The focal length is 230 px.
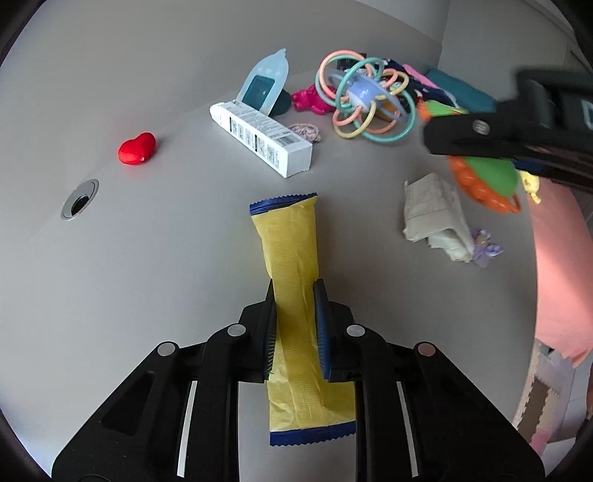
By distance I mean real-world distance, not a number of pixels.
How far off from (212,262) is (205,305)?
30 mm

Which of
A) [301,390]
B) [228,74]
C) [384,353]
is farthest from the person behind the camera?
[228,74]

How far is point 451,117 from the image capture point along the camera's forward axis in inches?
2.81

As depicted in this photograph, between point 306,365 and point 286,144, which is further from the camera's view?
point 286,144

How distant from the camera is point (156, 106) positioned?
234 mm

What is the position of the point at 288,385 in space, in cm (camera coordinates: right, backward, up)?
(-0.4, -9.4, -7.1)

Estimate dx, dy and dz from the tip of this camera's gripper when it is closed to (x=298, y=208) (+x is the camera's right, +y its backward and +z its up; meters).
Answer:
(0.001, -0.003, 0.052)

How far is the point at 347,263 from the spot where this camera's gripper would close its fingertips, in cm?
4.2

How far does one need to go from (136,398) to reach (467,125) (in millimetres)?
153

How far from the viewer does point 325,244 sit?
0.16 meters

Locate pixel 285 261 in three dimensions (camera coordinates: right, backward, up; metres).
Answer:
(-0.006, -0.121, -0.012)

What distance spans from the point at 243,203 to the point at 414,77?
0.73 m

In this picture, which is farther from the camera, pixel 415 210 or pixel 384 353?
pixel 415 210

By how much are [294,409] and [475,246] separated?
0.626 feet

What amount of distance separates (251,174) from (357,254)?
0.379 ft

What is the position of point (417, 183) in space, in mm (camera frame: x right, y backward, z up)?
(111, -186, 50)

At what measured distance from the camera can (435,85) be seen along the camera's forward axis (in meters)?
0.55

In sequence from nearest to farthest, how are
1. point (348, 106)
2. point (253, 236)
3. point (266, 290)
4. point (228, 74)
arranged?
point (266, 290), point (253, 236), point (348, 106), point (228, 74)

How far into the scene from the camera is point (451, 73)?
66.54 inches

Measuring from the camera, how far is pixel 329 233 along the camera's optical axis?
6.42 inches

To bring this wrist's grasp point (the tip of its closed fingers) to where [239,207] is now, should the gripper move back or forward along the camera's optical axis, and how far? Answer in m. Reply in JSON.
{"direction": "forward", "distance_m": 0.044}

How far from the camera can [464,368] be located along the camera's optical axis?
0.10 metres

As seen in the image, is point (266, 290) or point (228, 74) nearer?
point (266, 290)

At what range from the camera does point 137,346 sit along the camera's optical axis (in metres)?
0.11

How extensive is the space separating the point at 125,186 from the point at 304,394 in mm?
248

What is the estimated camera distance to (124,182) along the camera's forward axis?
194 mm

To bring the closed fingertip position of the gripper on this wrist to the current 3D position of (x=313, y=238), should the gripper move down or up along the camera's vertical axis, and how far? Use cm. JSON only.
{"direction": "up", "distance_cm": 3.4}
